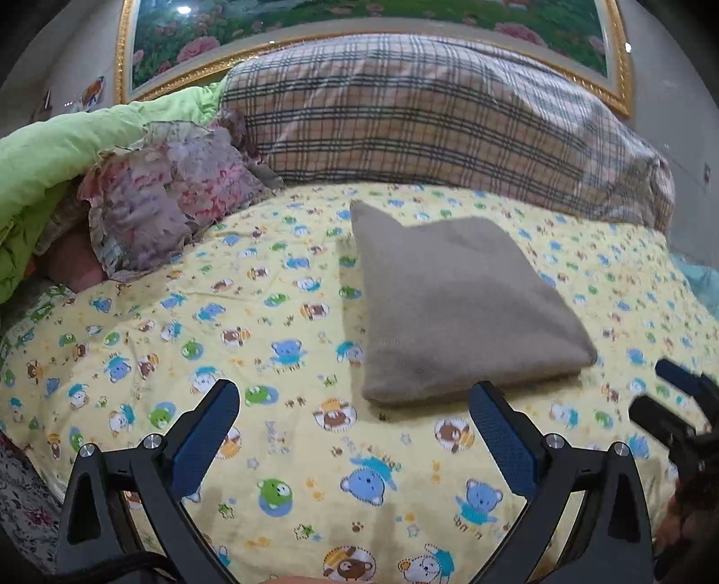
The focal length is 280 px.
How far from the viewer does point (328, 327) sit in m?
0.28

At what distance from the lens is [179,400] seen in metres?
0.19

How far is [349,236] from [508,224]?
0.32m

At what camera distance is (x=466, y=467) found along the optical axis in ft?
0.51

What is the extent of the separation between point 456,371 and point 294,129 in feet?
1.93

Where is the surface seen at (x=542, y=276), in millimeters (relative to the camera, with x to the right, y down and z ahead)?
(306, -41, 372)

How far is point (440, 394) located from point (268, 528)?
0.500ft

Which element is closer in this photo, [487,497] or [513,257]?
[487,497]

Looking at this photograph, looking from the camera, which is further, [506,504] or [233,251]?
[233,251]

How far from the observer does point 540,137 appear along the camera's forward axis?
0.44m

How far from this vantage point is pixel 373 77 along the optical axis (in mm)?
443

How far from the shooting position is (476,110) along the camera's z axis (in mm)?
446

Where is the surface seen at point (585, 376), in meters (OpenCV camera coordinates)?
(0.252, 0.080, 0.214)

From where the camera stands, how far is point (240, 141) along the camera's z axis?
56.6cm

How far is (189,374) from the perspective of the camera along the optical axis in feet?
0.71

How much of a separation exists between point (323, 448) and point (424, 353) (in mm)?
98

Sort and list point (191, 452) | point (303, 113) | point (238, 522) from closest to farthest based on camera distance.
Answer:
point (191, 452), point (238, 522), point (303, 113)
